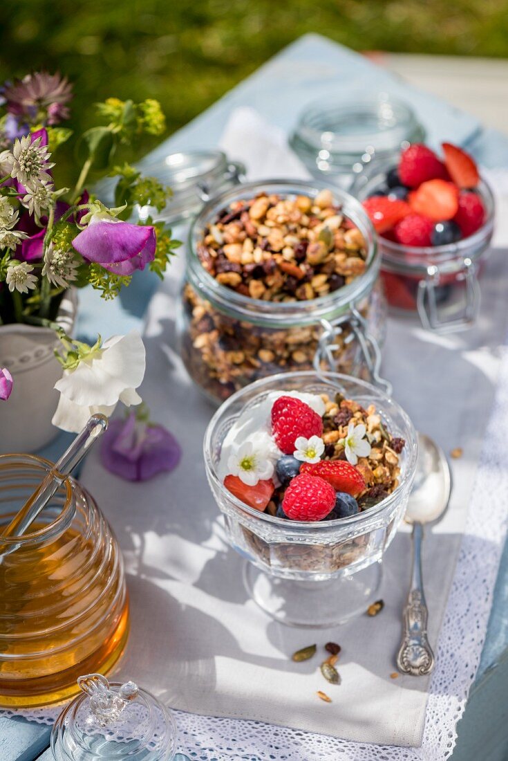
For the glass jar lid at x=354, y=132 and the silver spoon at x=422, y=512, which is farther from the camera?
the glass jar lid
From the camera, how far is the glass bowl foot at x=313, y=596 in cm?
66.8 centimeters
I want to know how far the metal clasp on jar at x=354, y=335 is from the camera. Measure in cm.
71.4 centimeters
